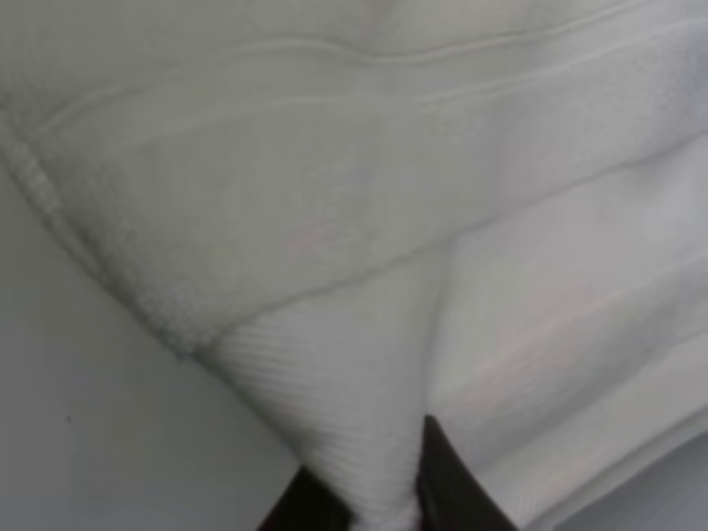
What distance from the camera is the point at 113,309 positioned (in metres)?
0.20

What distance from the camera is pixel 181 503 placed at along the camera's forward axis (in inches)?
8.67

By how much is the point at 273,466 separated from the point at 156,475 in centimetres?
3.8

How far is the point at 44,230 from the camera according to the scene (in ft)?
0.65

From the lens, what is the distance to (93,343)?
207 mm

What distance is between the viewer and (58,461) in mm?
217

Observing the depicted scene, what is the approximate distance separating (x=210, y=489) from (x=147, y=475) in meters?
0.02

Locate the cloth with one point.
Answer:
(365, 333)

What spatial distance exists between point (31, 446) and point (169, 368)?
52 millimetres

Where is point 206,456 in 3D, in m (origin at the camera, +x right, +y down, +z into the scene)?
(-0.048, 0.060, 0.216)

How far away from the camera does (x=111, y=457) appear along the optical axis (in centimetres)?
21.6

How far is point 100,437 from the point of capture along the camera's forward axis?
0.705ft

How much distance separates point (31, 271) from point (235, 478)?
0.09 metres

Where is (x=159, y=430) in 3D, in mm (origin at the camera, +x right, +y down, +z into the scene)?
(-62, 51, 214)

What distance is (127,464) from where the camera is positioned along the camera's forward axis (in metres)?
0.22
